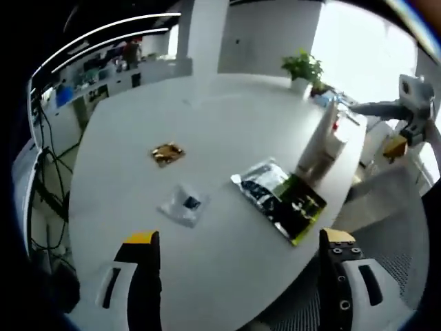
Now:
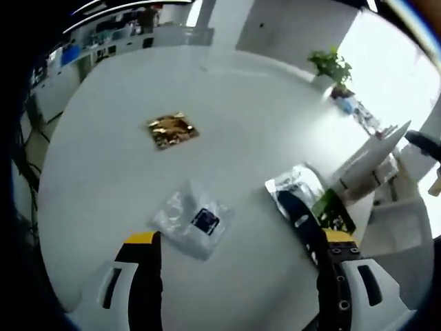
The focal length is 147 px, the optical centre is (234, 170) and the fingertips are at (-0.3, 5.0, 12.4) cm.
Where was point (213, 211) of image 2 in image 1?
[196, 198]
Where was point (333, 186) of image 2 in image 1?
[294, 171]
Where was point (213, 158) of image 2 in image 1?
[196, 167]
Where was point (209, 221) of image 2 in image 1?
[194, 203]
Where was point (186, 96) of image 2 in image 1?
[175, 127]
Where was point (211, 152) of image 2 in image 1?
[195, 163]
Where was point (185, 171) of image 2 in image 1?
[178, 177]
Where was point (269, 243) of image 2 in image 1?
[236, 216]
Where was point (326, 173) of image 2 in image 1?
[293, 162]
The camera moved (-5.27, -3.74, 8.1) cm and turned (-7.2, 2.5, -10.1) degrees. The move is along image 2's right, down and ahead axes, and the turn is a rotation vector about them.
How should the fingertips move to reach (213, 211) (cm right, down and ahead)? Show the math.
Same point in image 1: (196, 198)
Lens distortion: small
With the camera's turn undone = (196, 198) rotated by (7.2, -2.5, 10.1) degrees = (187, 172)
Parallax in y = 172 − 211 = -39 px
Pixels from centre = 172 − 170 = 2 px
Depth = (focal length × move down − pixels from centre × move ahead) / parallax = (147 × (-3.74) − 2 × 8.1) / (-39) = (-549.78 − 16.2) / (-39) = -565.98 / (-39) = 14.5 cm
Right of the camera ≈ -2.2 cm
Down from the camera ≈ 4.2 cm
From the fingertips = (right, down, depth) − fingertips = (-2.2, 4.2, 14.5) − (-0.3, 5.0, 12.4) = (-1.9, -0.8, 2.1) cm
Between the fingers? no
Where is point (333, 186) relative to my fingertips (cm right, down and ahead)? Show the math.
Same point in image 1: (294, 171)
Lens distortion: too large to triangulate
Estimated depth ≈ 20.5 cm
Right of the camera ≈ 16.5 cm
Down from the camera ≈ 2.8 cm
From the fingertips = (right, down, depth) − fingertips = (16.5, 2.8, 20.5) − (-0.3, 5.0, 12.4) = (16.8, -2.2, 8.1) cm
Between the fingers? no
